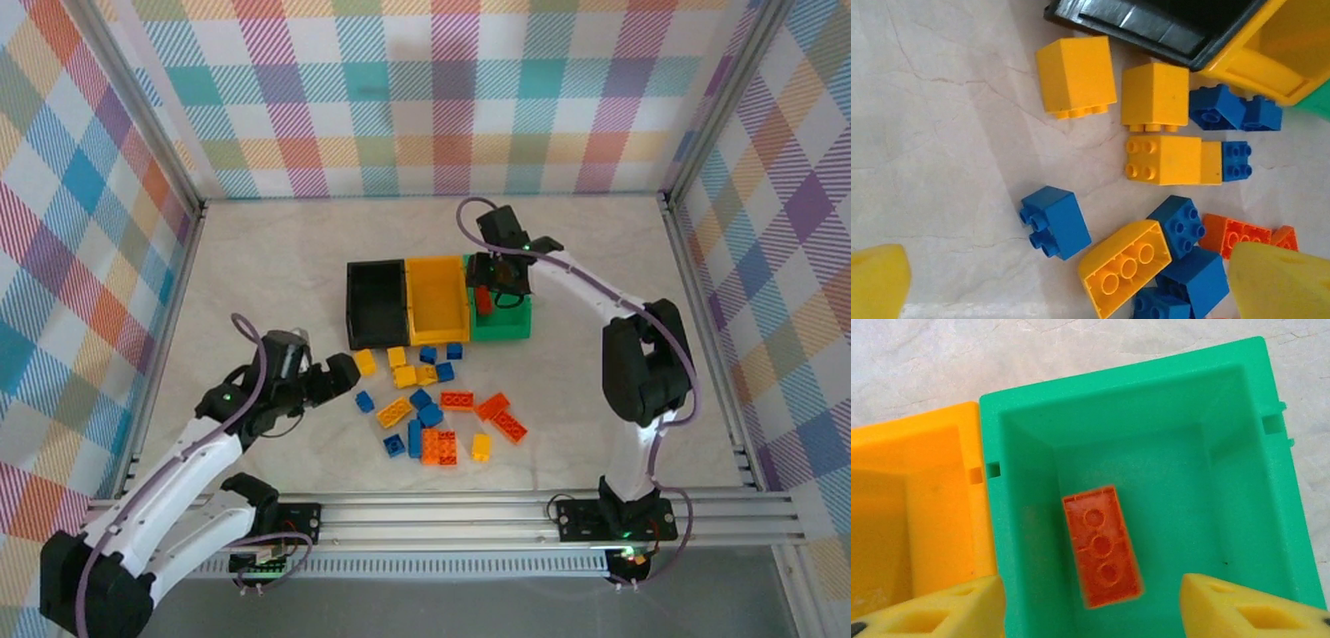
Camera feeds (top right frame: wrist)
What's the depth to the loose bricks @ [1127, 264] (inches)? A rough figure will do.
Measured from the camera, the loose bricks @ [1127, 264] is 9 in away.
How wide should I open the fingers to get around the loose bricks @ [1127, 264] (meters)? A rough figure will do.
The width of the loose bricks @ [1127, 264] is 0.04 m.
